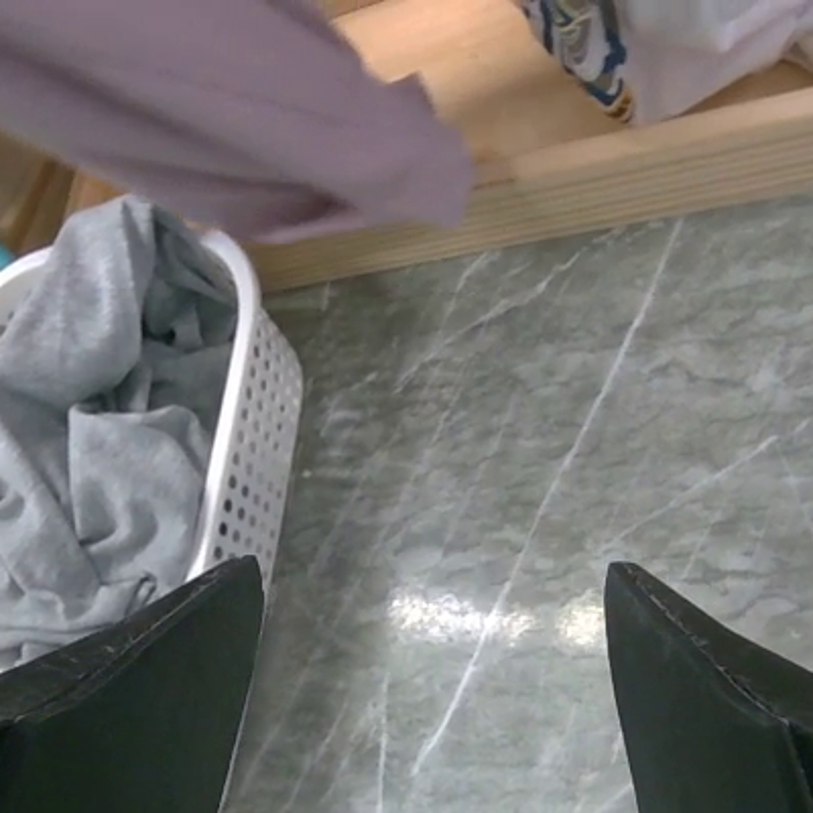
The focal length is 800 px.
(1) Distance, please: fingertips to the grey garment located at (96,405).
Solution: 0.312m in a straight line.
